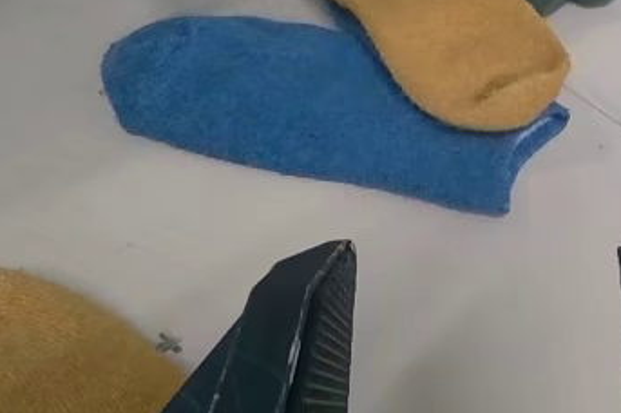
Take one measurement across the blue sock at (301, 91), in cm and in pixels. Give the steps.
True size ≈ 16.5 cm
Edges: (108, 52), (546, 141)
Size in pixels = √((546 - 108)² + (141 - 52)²) = 447 px
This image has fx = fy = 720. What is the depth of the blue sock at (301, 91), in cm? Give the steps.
Distance from the camera = focal length × true size / size in pixels = 720 × 16.5 / 447 = 26.6 cm
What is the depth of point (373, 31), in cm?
28.2
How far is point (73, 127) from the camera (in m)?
0.228
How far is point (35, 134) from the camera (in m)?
0.222
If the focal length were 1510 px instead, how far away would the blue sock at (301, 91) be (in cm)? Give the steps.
Distance from the camera = focal length × true size / size in pixels = 1510 × 16.5 / 447 = 55.7 cm
